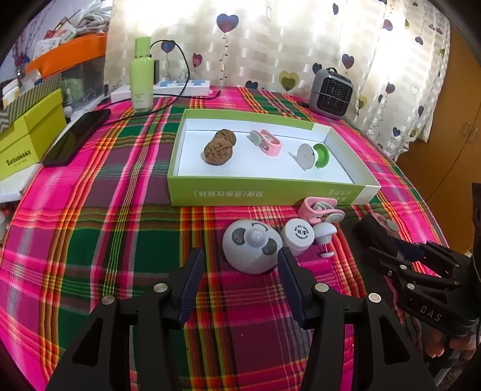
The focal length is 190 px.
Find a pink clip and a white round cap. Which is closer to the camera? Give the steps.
Pink clip: pixel (269, 144), depth: about 22.3 cm
White round cap: pixel (298, 234), depth: about 14.0 cm
Compare the depths: 14.0 < 22.3
Closer to the camera: white round cap
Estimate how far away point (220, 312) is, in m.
0.11
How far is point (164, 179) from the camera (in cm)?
18.0
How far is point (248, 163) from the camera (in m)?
0.22
